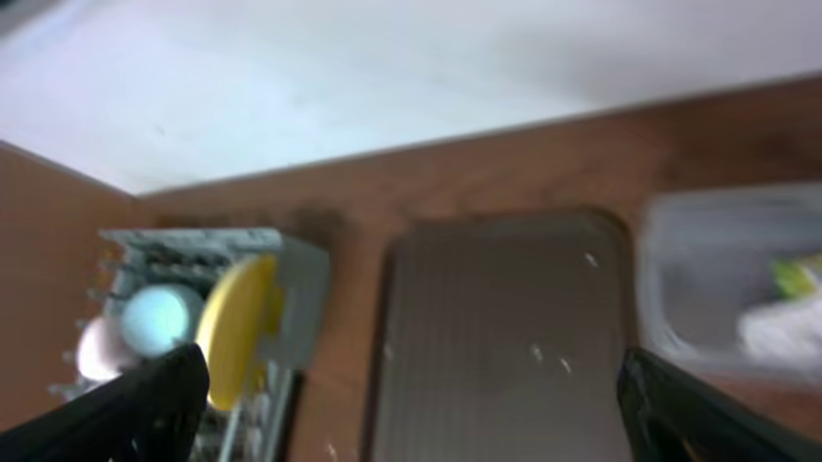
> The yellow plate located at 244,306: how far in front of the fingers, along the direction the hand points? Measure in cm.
Around 31.8 cm to go.
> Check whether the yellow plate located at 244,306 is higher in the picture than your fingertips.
Yes.
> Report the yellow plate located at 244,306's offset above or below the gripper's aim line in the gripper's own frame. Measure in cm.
It's 20.2 cm down in the gripper's frame.
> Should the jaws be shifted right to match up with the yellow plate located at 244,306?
no
